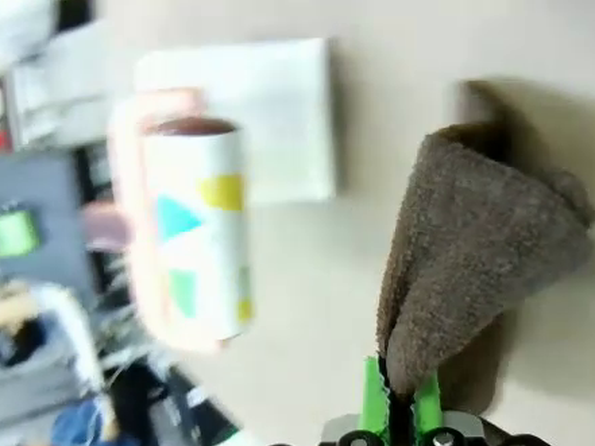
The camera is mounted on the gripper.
Between the surface at x=405, y=34 and the surface at x=583, y=171, the nearer to the camera turns out to be the surface at x=583, y=171.
Relative to the camera, the surface at x=266, y=305 sits at a depth of 17.5 inches.
The surface at x=266, y=305 and the surface at x=386, y=161 are 8.3 inches apart.
